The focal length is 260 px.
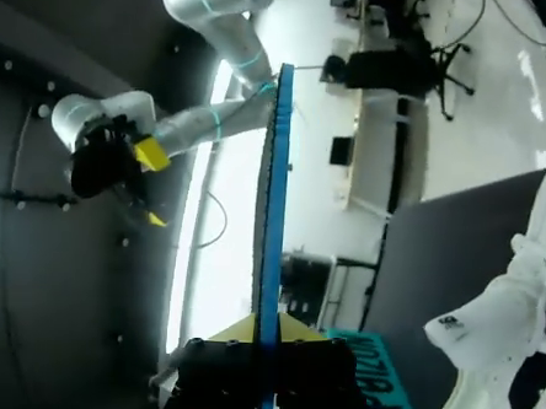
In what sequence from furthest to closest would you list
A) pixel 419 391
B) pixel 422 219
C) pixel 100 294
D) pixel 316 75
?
pixel 316 75 > pixel 100 294 > pixel 422 219 > pixel 419 391

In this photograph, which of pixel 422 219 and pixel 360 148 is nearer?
pixel 422 219

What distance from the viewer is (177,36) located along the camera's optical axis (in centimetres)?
300.8

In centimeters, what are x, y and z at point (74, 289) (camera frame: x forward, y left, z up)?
(209.8, 215.3, -89.2)

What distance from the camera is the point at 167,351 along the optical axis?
2.897 m

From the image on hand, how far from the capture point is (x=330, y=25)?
10.616 ft

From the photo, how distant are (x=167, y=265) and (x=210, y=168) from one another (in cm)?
140.0

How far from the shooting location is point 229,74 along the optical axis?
319.7 cm

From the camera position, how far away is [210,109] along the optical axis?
554 millimetres

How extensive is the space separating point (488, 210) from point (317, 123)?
306.6 cm

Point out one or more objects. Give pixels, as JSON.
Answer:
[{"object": "shoe", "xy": [513, 319]}, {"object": "insole", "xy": [271, 224]}]

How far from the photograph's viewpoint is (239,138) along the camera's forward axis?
3.359 m

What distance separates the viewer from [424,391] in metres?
0.299

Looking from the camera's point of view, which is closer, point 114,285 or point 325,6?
point 114,285

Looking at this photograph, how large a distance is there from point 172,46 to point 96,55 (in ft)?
4.517

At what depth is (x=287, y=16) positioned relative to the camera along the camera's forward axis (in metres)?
3.367

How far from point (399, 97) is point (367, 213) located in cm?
167.7

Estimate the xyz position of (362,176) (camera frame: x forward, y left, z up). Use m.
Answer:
(3.096, -1.108, 0.358)
